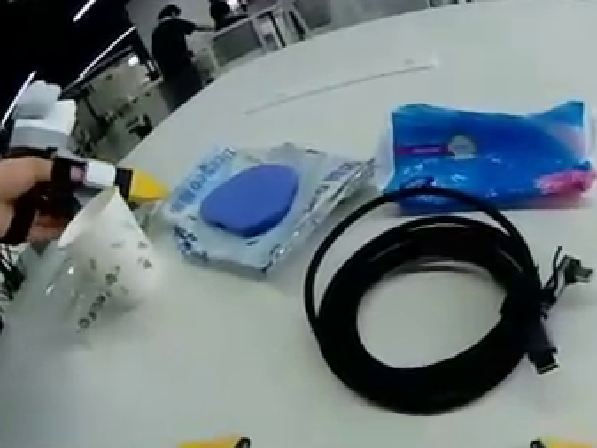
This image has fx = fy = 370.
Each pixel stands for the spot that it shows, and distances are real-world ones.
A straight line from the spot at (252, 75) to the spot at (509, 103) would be 72 cm long.
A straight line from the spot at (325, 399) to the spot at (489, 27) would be 64 cm long.
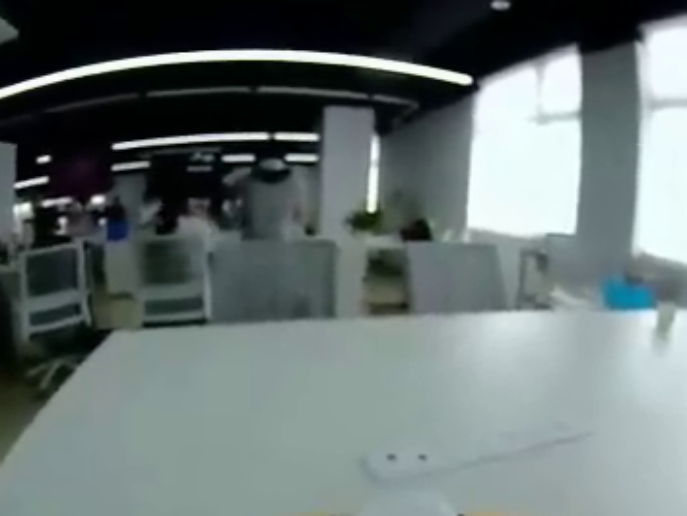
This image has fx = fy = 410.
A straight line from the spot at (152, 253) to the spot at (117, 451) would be 202 cm long.
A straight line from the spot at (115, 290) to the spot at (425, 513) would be 487 cm long.
